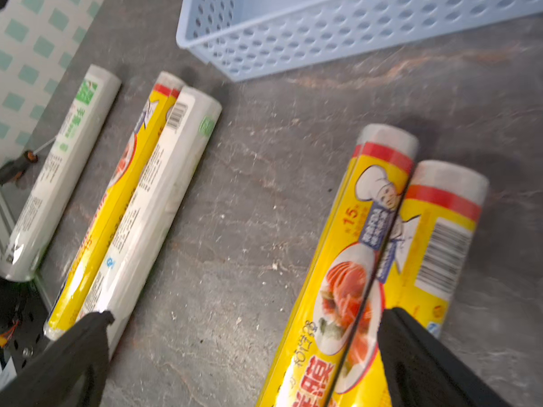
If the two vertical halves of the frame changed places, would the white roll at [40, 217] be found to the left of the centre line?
no
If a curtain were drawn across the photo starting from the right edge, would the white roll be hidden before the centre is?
no
